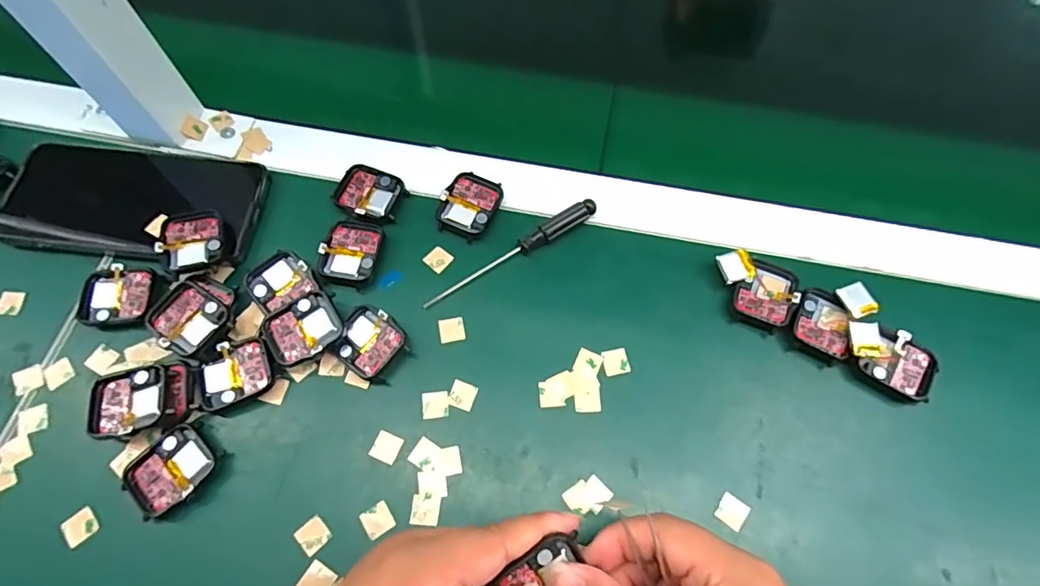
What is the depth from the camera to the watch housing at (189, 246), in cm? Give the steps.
Edges: (155, 243), (224, 243)
Physical span across the line of sight: about 4.5 cm
Span in the image = 224 - 155 = 69 px
Focal length: about 520 px
Depth = focal length * physical span / span in the image = 520 * 4.5 / 69 = 33.9 cm
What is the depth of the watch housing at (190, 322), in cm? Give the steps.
Edges: (223, 285), (163, 347)
Physical span across the line of sight: about 5.3 cm
Span in the image = sqrt((223 - 163)^2 + (347 - 285)^2) = 86 px
Depth = focal length * physical span / span in the image = 520 * 5.3 / 86 = 32.0 cm
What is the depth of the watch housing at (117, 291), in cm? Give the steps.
Edges: (81, 292), (154, 292)
Physical span across the line of sight: about 4.6 cm
Span in the image = 154 - 81 = 73 px
Depth = focal length * physical span / span in the image = 520 * 4.6 / 73 = 32.8 cm
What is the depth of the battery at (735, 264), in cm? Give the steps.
Edges: (720, 272), (752, 262)
Physical span across the line of sight: about 2.2 cm
Span in the image = sqrt((752 - 720)^2 + (272 - 262)^2) = 34 px
Depth = focal length * physical span / span in the image = 520 * 2.2 / 34 = 33.6 cm
